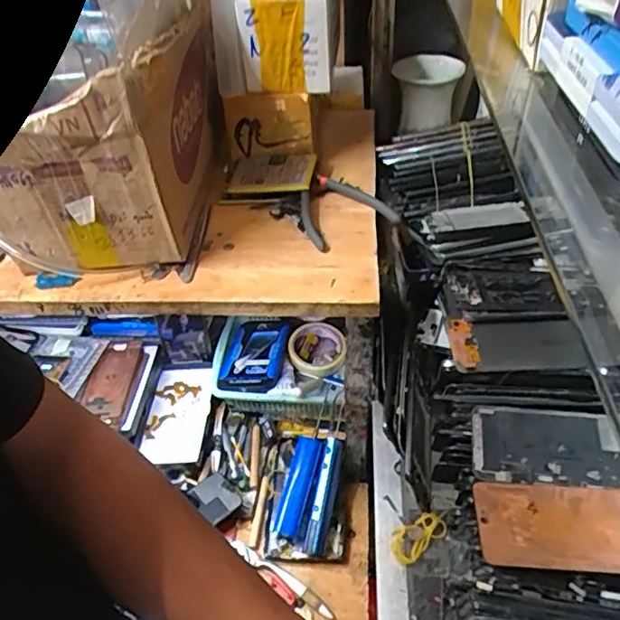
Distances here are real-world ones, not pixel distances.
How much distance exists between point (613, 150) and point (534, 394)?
0.402 m

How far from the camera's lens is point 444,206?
27.28 inches

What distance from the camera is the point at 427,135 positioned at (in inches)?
28.01

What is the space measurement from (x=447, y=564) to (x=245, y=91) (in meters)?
0.505

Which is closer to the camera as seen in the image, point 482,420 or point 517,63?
point 517,63

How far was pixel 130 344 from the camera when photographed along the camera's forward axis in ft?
2.945

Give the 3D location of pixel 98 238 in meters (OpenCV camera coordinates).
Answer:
(-0.194, -0.066, 0.520)

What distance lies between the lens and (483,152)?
68.1 centimetres

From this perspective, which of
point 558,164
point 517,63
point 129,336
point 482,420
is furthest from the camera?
point 129,336

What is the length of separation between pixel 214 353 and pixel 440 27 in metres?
0.579

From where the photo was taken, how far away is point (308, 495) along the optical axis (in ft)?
2.541

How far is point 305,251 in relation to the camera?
56.2 cm

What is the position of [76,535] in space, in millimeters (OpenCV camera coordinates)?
(-149, 144, 362)

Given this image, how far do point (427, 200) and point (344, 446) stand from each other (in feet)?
1.172

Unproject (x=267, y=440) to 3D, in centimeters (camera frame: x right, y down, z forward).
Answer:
(-6.3, 19.7, 85.5)

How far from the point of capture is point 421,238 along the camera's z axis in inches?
25.50

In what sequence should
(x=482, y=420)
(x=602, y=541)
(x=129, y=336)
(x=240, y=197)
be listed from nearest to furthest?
(x=602, y=541)
(x=482, y=420)
(x=240, y=197)
(x=129, y=336)

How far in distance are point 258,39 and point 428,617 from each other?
0.558 m

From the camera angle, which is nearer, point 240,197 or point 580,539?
point 580,539

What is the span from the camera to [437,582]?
496mm

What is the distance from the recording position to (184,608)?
36.3cm

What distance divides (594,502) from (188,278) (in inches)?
15.70
